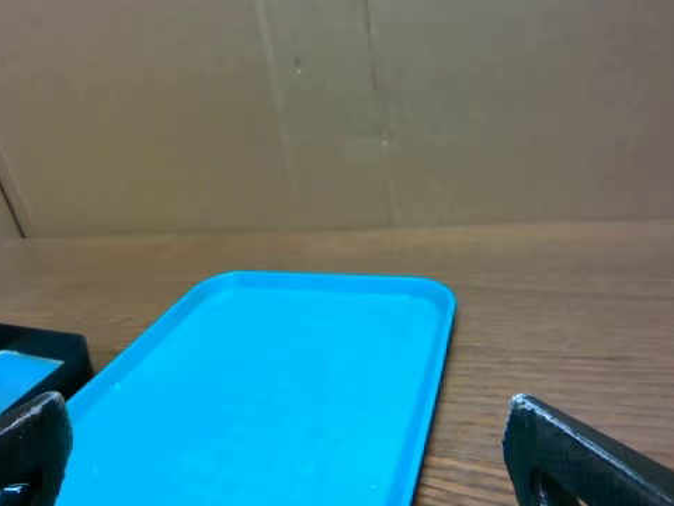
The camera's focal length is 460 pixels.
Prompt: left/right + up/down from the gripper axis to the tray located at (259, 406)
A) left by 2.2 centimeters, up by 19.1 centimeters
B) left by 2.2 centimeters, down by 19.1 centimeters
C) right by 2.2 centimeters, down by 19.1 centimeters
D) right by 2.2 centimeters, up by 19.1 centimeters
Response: B

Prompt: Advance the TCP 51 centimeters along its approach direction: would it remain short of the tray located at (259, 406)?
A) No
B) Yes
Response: A

